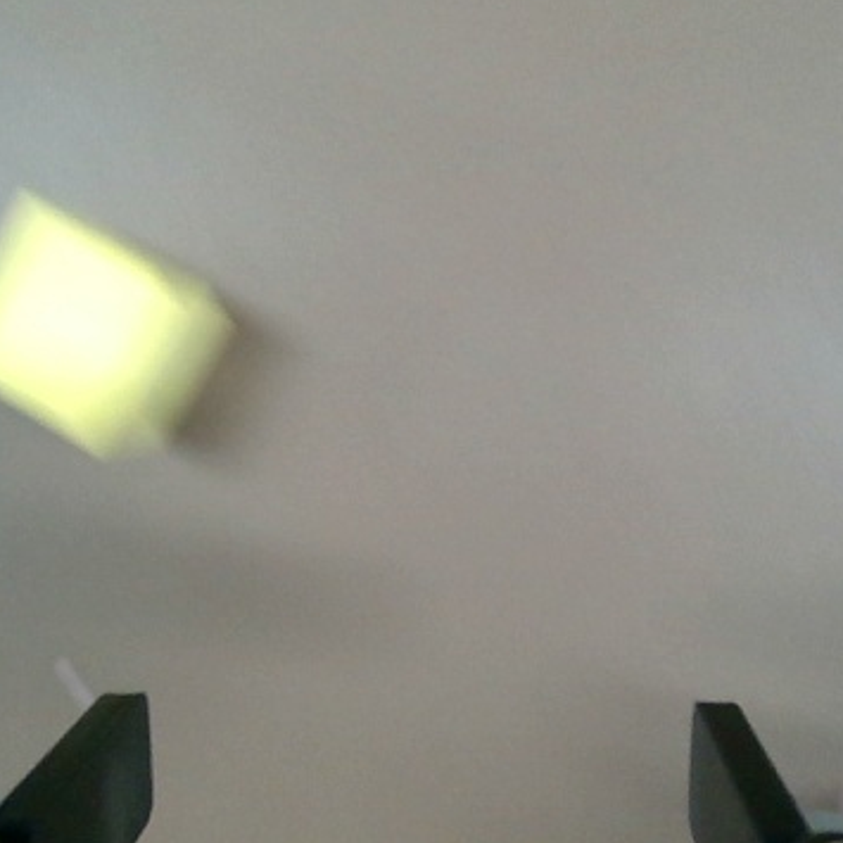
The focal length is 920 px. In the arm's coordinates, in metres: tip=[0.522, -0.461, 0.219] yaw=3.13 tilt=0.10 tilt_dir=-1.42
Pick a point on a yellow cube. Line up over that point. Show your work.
Yellow cube: pixel (70, 324)
Spot straight below the gripper: (465, 553)
Gap right in the picture ≈ -0.137 m
Gap up in the picture ≈ 0.093 m
Picture right, in the arm's axes = (cos(yaw), sin(yaw)) = (cos(3.13), sin(3.13)) = (-1.000, 0.012)
Picture up, in the arm's axes = (-sin(yaw), cos(yaw)) = (-0.012, -1.000)
Move = gap right × picture right + gap up × picture up = -0.137 × (-1.000, 0.012) + 0.093 × (-0.012, -1.000) = (0.136, -0.095) m
Goal = tip + move = (0.522, -0.461) + (0.136, -0.095) = (0.658, -0.556) m
Distance to move = √(0.136² + (-0.095)²) = 0.166 m
Lined up before moving (within 0.02 m)? 0.166 ≥ 0.02, so no
